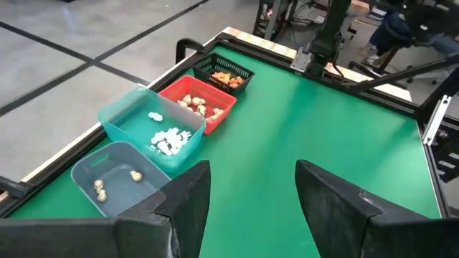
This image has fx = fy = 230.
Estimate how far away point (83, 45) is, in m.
2.09
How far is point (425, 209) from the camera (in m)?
0.51
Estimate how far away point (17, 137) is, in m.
1.32
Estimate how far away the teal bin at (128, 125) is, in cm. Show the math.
Physical span ≈ 19.3 cm
Edges: (113, 102), (193, 150)
Span in pixels = √((193 − 113)² + (150 − 102)²) = 93 px
Distance from the camera = focal length × physical span / span in pixels = 230 × 19.3 / 93 = 47.7 cm
